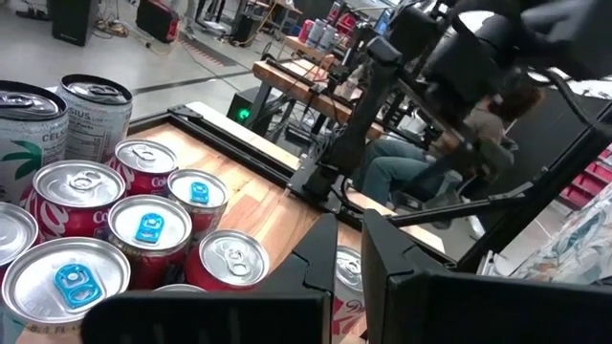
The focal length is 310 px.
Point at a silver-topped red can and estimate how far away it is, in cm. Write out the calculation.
Location: (228, 262)
Opposite edges: (186, 260), (269, 260)
Apparent size = 269 − 186 = 83 px
Actual size ≈ 6.1 cm
Depth = focal length × actual size ÷ apparent size = 310 × 6.1 ÷ 83 = 22.8 cm
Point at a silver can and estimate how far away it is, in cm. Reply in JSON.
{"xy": [32, 108], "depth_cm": 21.5}
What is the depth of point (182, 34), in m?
4.755
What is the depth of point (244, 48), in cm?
563.9
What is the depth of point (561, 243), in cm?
240.2
